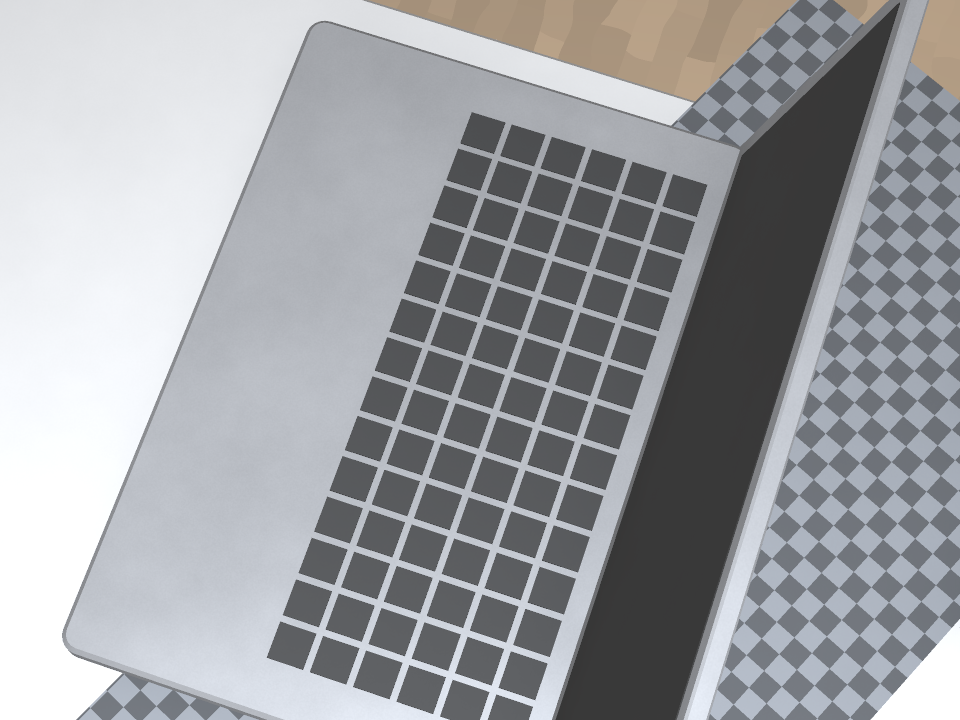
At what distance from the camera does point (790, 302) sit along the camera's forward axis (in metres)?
0.811

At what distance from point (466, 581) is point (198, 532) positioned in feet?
0.378

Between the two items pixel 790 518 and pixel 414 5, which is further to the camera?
pixel 414 5

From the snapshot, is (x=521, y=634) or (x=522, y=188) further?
(x=522, y=188)

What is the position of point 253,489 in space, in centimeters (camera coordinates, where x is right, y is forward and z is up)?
(-9.6, 95.0, -5.5)

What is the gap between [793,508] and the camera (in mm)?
960

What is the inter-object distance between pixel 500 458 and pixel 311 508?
8.3 centimetres

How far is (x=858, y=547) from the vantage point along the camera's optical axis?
0.954 meters

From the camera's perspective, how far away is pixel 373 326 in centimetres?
97.5

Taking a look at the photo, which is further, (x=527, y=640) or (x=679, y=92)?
(x=679, y=92)

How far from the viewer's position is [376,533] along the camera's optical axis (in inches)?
37.12

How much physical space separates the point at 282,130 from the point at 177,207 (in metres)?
0.059

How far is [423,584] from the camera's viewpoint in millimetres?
935

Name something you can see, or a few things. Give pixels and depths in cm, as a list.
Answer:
- laptop (485,395): 96.3 cm

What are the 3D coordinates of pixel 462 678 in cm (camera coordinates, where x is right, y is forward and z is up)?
(-0.7, 92.3, -13.2)

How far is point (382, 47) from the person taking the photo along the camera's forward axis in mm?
1019

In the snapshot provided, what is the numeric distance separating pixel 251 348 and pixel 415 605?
135 mm

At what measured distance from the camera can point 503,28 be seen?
1777 millimetres
